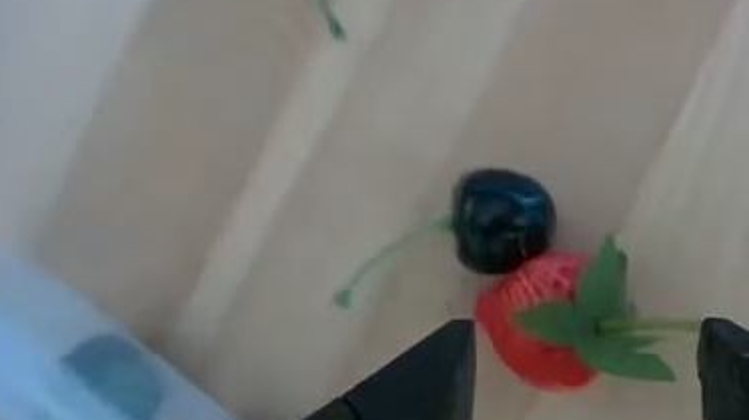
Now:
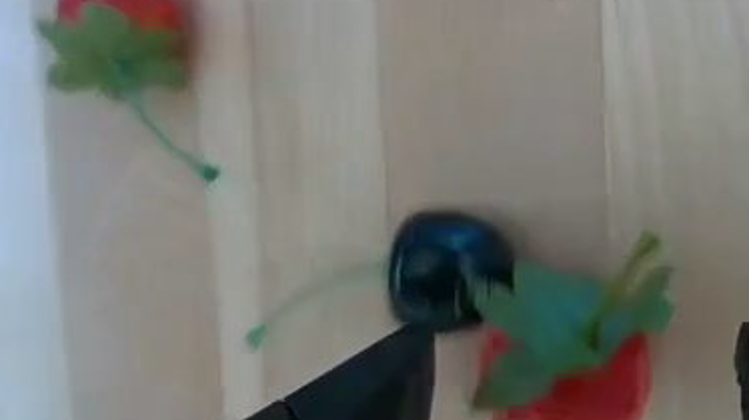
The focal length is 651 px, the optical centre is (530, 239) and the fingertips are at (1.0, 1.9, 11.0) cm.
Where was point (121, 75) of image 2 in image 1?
out of view
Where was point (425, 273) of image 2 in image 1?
[489, 220]
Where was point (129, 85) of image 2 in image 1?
out of view
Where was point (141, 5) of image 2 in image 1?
out of view
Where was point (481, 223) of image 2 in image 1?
[546, 194]
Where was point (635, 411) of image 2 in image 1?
[583, 383]
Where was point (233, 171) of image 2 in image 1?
[353, 40]
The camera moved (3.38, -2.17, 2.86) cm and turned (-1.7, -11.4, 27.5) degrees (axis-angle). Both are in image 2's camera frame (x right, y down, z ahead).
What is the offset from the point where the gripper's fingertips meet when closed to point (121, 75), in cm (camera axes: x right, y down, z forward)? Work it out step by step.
Same point in image 1: out of view, so can't triangulate
Depth by eye: about 14.1 cm
Right of the camera = (x - centre x) * depth / focal length = (121 - 530) * 14.1 / 651 = -8.9 cm
Down from the camera = (y - centre y) * depth / focal length = (75 - 239) * 14.1 / 651 = -3.6 cm
From the fingertips = (right, down, depth) - fingertips = (-8.9, -3.6, 14.1) - (1.0, 1.9, 11.0) = (-9.9, -5.5, 3.1) cm
Between the fingers? no
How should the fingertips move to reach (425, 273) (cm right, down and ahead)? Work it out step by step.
Same point in image 1: (489, 220)
Lens distortion: small
With the camera's turn undone = (489, 220) rotated by (1.7, 11.4, -27.5) degrees = (605, 192)
Disparity in x = 605 - 425 = 180 px
Pixels from centre = 605 - 530 = 75 px
Depth = (focal length * move right - pixels from centre * move ahead) / disparity = (651 * 3.38 - 75 * 2.86) / 180 = (2200.38 - 214.5) / 180 = 1985.88 / 180 = 11.0 cm
Right of the camera = (x - centre x) * depth / focal length = (425 - 530) * 11.0 / 651 = -1.8 cm
Down from the camera = (y - centre y) * depth / focal length = (273 - 239) * 11.0 / 651 = 0.6 cm
From the fingertips = (right, down, depth) - fingertips = (-1.8, 0.6, 11.0) - (1.0, 1.9, 11.0) = (-2.8, -1.3, 0.0) cm
Between the fingers? maybe
